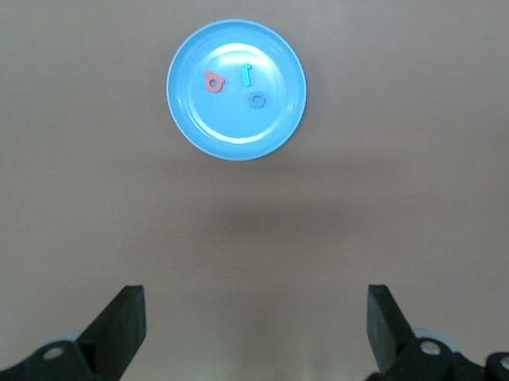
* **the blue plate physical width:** 19.9 cm.
